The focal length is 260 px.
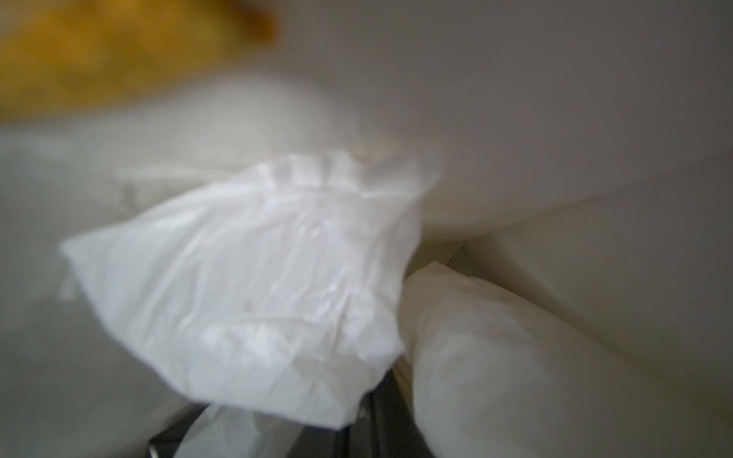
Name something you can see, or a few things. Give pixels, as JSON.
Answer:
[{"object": "crinkly white plastic bag", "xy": [258, 278]}]

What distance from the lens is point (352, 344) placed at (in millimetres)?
86

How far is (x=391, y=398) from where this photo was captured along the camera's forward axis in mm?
69

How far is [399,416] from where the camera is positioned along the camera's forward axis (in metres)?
0.06

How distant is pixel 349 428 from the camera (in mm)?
61

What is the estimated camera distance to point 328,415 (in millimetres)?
63

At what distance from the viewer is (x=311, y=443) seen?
57 millimetres

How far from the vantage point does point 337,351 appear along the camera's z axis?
0.278 ft
